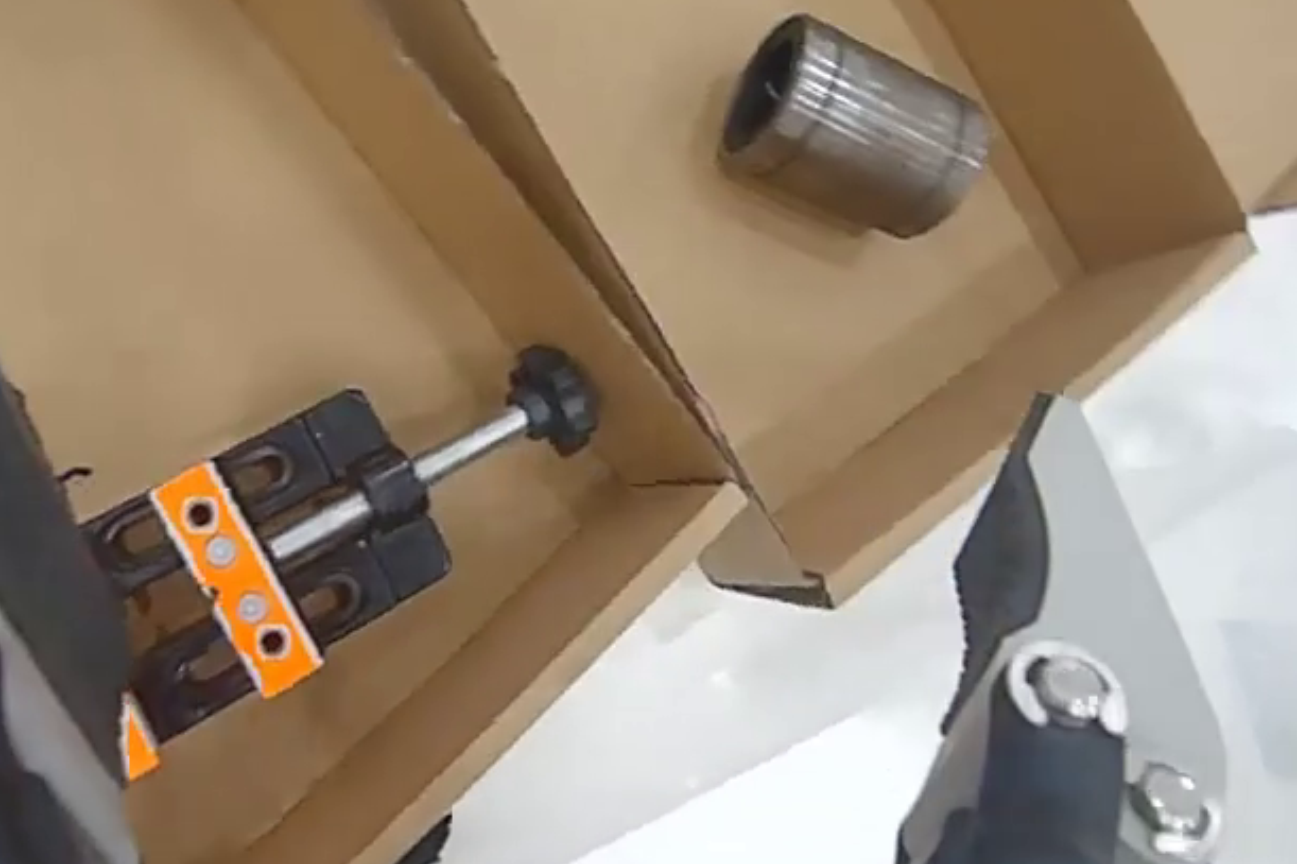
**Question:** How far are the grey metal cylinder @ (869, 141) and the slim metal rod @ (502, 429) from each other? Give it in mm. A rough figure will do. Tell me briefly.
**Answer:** approx 145mm

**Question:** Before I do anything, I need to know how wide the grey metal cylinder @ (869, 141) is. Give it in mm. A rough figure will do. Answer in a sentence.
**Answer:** I'd estimate 51mm.

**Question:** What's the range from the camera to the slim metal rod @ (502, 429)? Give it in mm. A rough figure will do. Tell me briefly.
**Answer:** 284mm or so.

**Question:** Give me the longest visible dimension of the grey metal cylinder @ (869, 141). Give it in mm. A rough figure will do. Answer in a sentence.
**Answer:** I'd guess 82mm.

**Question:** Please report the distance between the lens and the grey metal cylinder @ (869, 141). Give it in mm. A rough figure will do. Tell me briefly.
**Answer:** 313mm, roughly.

